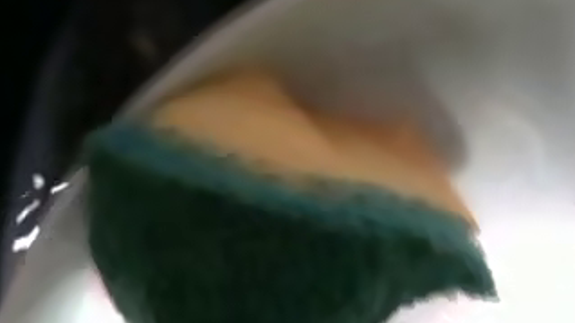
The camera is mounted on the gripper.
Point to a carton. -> Carton not found
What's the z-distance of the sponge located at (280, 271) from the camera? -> 7 cm
